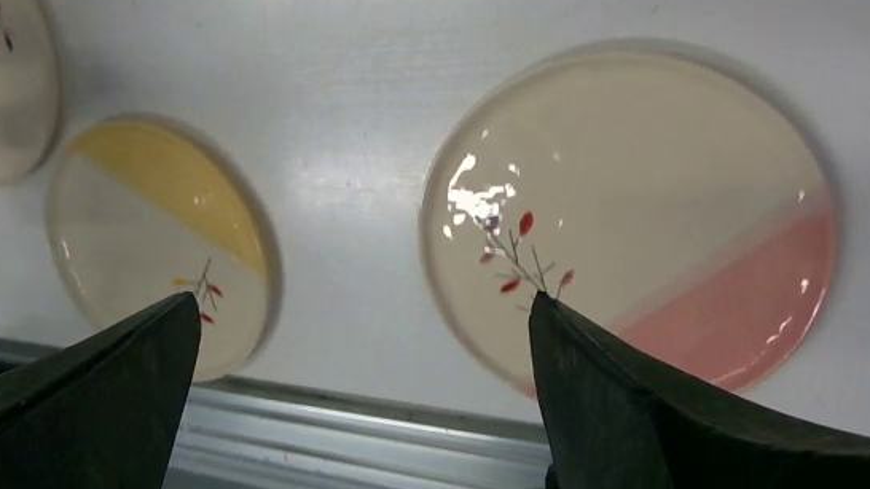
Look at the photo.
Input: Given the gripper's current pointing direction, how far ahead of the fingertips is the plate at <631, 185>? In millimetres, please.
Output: approx. 147 millimetres
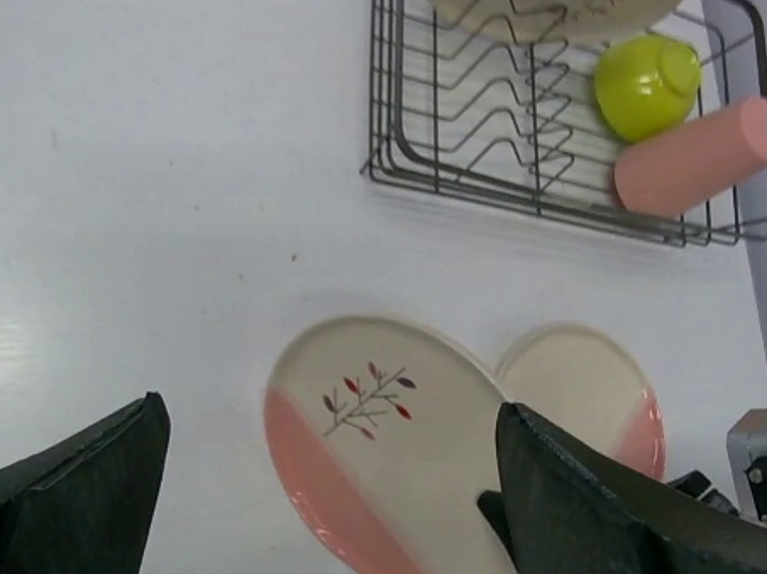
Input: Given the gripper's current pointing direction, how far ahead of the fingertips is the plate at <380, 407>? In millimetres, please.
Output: approx. 154 millimetres
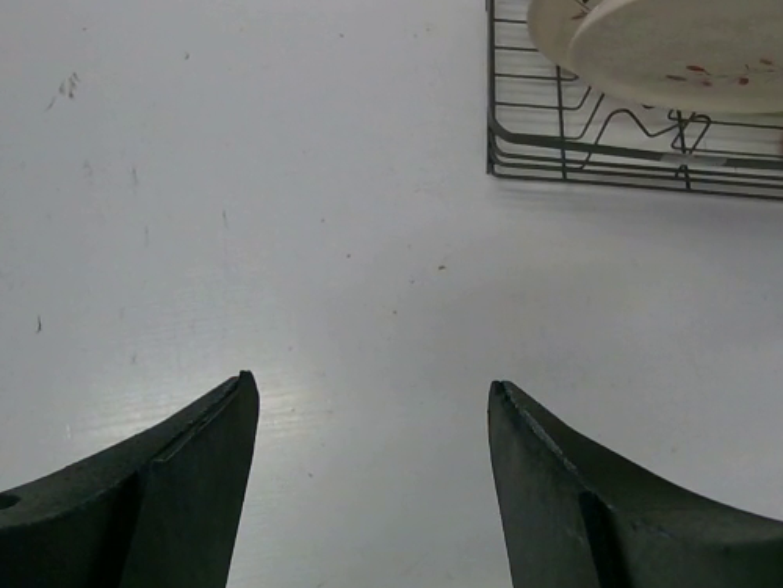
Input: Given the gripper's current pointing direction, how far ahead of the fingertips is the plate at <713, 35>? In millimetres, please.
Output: approx. 277 millimetres
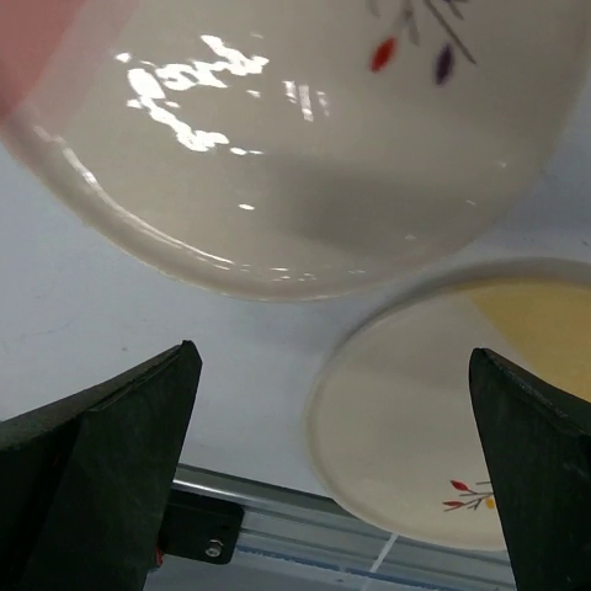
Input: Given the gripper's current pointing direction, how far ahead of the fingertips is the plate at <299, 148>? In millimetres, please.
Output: approx. 76 millimetres
